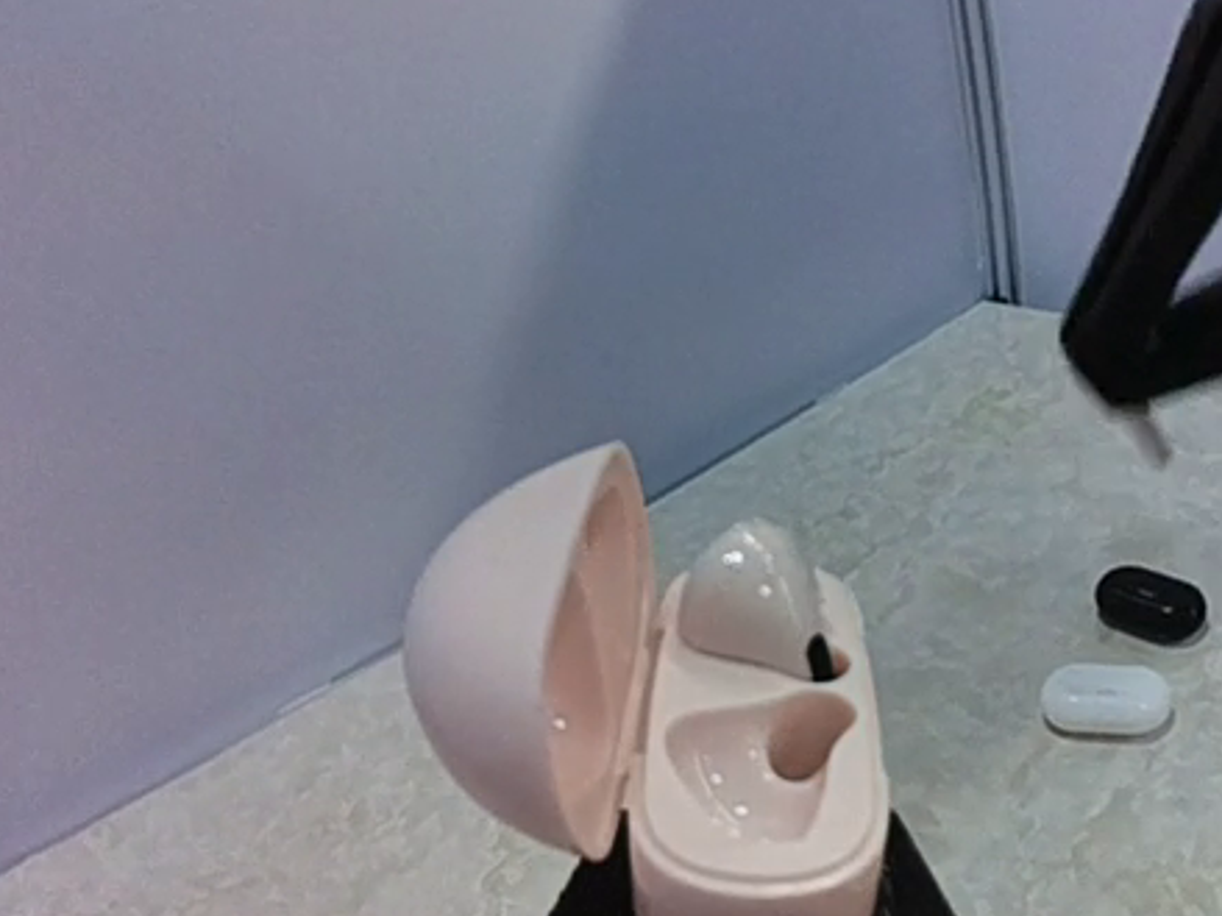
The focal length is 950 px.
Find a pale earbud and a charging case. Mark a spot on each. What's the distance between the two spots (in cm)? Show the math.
Pale earbud: pixel (750, 599), depth ~ 8.4 cm
Charging case: pixel (560, 694), depth ~ 6.7 cm
Difference across the image ~ 1.5 cm
Depth difference = 8.4 - 6.7 = 1.7 cm
Straight-line distance = sqrt(difference across the image**2 + depth difference**2) = sqrt(1.5**2 + 1.7**2) = 2.3 cm
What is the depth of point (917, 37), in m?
0.882
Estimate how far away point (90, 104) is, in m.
0.431
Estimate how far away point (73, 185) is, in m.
0.432
